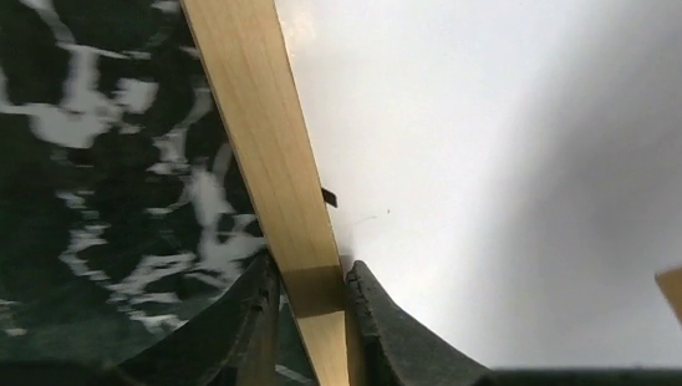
Say whether the spot at (x=503, y=69) is located less than 300 millimeters from the camera that shot this. yes
Tell me the distance from the viewpoint to the spot at (x=538, y=153). (in millimetres) Reply in plain English. About 164 millimeters.
From where this photo was taken, how far away is the spot at (x=604, y=29), in millimetres? Reply in plain English. 148 millimeters or so.
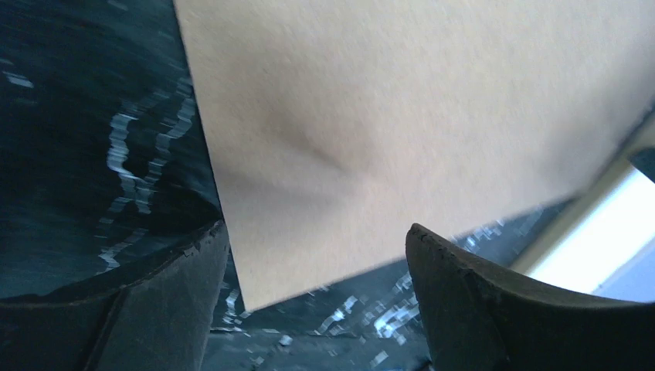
Say whether the spot at (x=506, y=17) is located less than 74 millimeters from the camera that shot this. no
Tell me the distance from the viewpoint to the spot at (x=371, y=295). (in millimetres) Reply in plain English. About 255 millimeters.
From where this photo was taken, how far away is the spot at (x=239, y=18), in millimetres? Reply in plain English. 101 millimeters or so.
